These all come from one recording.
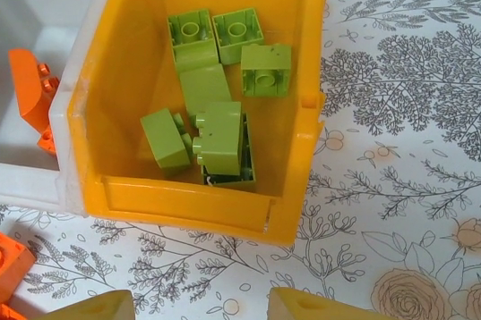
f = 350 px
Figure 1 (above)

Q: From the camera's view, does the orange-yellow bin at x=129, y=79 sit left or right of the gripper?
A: Left
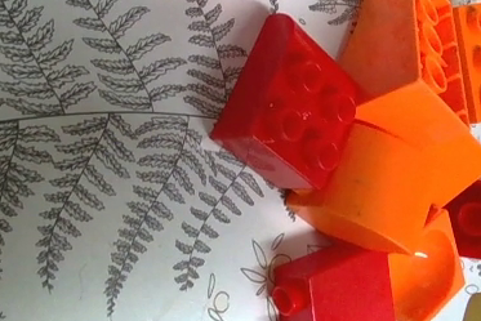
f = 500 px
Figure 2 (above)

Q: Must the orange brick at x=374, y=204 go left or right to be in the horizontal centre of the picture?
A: Left
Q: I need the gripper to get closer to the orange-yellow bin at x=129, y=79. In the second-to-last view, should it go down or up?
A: Up
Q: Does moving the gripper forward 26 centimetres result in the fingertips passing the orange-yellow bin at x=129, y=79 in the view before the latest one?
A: Yes
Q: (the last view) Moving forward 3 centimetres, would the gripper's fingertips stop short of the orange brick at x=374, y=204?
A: Yes
